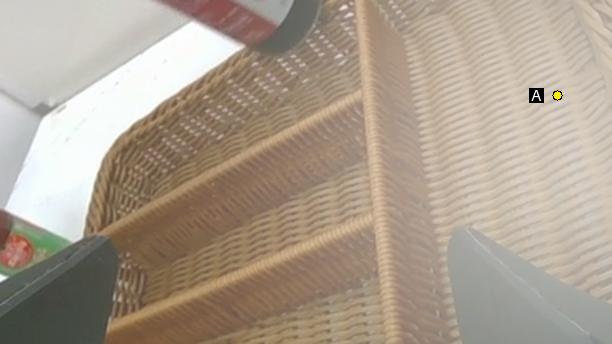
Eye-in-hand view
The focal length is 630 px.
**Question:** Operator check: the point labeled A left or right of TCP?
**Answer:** right

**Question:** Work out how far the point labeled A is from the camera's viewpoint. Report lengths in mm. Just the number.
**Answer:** 329

